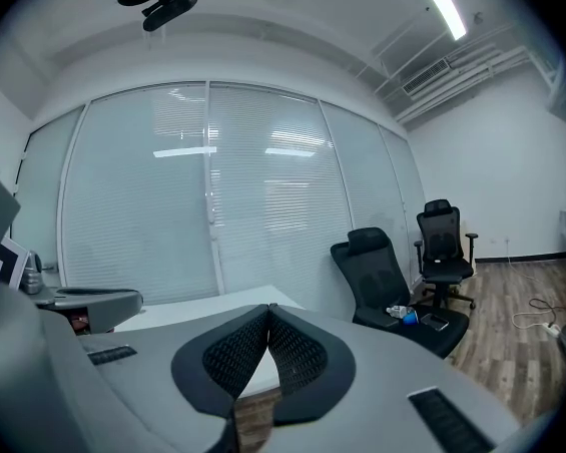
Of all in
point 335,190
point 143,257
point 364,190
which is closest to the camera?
point 143,257

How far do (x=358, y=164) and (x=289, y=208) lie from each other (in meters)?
0.941

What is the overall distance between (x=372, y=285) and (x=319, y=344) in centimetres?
106.0

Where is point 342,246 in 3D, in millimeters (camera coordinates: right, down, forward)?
(429, 141, 1066)

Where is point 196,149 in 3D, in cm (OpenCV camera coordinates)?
(-52.7, -48.0, 79.4)

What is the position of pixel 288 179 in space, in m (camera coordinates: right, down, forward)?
(0.037, -0.326, 1.034)

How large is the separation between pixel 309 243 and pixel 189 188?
2.753 feet

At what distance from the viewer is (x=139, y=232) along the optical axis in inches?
24.43

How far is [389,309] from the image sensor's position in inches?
31.95

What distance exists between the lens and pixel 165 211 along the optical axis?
2.276ft

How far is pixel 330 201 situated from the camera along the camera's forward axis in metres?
1.171

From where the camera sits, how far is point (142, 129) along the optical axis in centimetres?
64.7

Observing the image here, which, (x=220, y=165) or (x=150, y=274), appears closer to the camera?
(x=150, y=274)

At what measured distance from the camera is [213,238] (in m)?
0.782

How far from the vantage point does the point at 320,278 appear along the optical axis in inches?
41.91

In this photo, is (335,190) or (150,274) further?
(335,190)

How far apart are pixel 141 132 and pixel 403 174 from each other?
2.899 metres

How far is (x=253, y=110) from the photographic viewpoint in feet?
3.242

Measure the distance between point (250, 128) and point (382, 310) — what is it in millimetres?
1521

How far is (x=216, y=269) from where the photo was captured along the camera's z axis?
2.511 ft

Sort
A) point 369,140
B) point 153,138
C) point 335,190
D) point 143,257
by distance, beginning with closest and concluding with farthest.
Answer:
point 143,257
point 153,138
point 335,190
point 369,140

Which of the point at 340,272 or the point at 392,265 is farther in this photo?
the point at 340,272

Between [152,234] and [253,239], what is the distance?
581 millimetres
